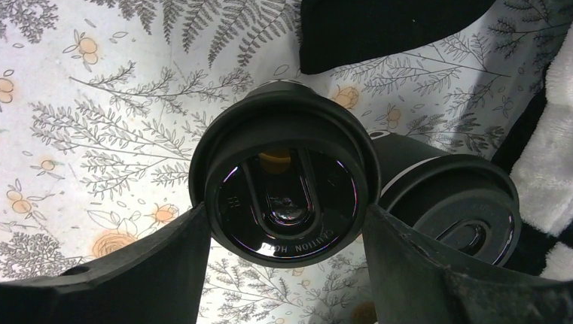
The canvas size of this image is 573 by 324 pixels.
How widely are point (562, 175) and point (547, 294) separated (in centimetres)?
19.6

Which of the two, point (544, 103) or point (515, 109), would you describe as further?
point (515, 109)

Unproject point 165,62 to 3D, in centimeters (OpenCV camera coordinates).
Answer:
(-8.3, -6.8, 22.6)

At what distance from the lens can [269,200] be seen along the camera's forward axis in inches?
5.55

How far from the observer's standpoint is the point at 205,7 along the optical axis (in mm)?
217

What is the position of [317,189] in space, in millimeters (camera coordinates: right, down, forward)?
(13, 12, 139)

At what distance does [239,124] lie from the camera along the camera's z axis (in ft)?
0.43

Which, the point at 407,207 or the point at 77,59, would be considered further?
the point at 77,59

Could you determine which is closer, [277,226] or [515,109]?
[277,226]

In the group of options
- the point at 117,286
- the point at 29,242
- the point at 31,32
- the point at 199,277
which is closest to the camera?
the point at 117,286

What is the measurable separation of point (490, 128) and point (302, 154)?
23.6cm

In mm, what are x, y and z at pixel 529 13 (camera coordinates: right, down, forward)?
(190, -116, 254)

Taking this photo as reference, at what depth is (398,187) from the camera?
0.550ft

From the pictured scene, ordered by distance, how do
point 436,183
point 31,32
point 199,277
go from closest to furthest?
point 199,277 < point 436,183 < point 31,32

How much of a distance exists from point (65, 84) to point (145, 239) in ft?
0.58

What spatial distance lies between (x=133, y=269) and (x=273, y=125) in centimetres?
7.2

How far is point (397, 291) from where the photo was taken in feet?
0.32

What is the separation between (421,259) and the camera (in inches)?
3.23

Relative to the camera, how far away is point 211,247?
0.29 meters

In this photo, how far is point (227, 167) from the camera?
0.13m

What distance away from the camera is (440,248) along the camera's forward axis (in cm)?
9.2

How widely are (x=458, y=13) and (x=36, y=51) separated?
0.944ft

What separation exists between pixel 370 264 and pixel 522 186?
145mm
